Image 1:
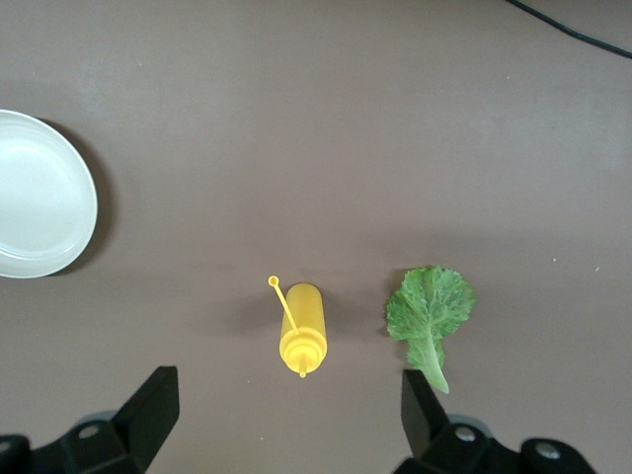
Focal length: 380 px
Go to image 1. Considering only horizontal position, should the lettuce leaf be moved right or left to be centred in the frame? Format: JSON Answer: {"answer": "left"}
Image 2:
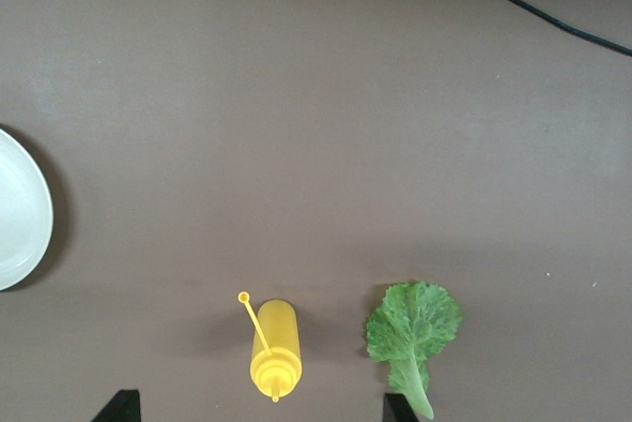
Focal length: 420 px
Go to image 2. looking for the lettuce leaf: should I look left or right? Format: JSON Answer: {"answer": "right"}
